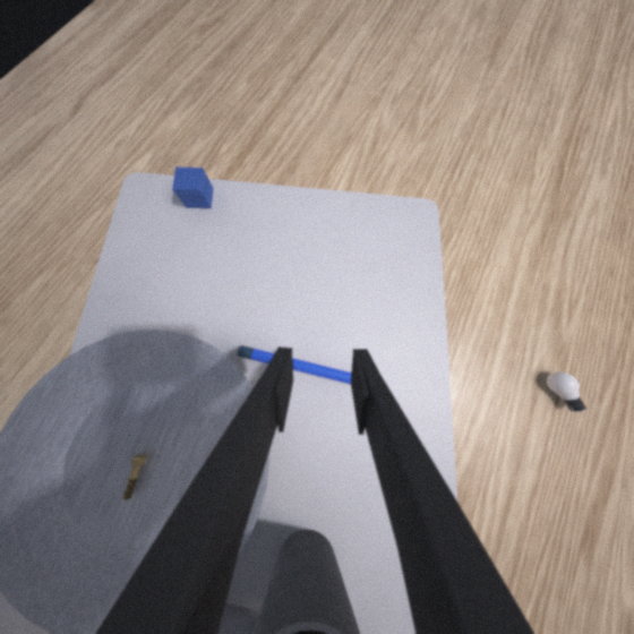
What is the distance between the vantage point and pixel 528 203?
0.268 m

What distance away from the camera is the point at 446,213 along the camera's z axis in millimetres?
259

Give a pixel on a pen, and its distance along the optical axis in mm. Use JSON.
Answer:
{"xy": [298, 365], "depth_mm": 203}

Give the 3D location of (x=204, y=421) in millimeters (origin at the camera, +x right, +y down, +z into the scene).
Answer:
(-98, 91, 195)

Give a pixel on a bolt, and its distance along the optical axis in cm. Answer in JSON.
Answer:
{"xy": [134, 474], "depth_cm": 17.8}

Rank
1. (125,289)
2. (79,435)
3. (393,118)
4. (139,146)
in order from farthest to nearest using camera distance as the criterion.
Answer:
(393,118) > (139,146) > (125,289) > (79,435)

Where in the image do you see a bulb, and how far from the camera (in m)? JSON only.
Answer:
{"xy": [566, 390], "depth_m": 0.203}

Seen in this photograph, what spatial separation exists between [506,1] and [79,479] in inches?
31.99

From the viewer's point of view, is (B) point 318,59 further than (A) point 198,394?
Yes

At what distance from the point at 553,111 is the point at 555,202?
14.7cm

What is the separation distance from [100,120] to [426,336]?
0.447m

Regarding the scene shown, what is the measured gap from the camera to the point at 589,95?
314 millimetres

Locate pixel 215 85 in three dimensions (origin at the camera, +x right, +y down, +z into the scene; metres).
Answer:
(-0.129, -0.295, 0.286)

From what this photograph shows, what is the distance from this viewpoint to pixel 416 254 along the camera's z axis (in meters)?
0.245

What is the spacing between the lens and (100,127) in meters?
0.263

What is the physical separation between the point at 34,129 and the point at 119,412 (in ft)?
1.125

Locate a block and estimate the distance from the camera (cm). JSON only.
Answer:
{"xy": [193, 187], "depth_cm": 22.0}

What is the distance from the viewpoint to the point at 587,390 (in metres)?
0.222

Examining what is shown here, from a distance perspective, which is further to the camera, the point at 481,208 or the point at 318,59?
the point at 318,59

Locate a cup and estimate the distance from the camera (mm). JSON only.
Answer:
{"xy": [306, 590], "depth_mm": 126}

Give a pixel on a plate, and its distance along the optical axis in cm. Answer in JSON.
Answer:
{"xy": [88, 468], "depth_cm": 18.3}

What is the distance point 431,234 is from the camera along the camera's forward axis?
252mm

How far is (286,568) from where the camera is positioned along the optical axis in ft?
0.478
